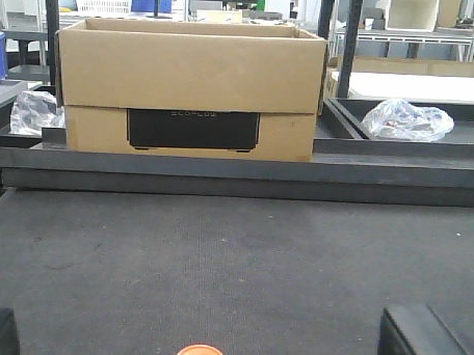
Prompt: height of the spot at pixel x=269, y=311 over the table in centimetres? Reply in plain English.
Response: Its height is 0.0 cm.

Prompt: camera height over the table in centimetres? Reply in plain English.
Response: The camera is at 39.5 cm.

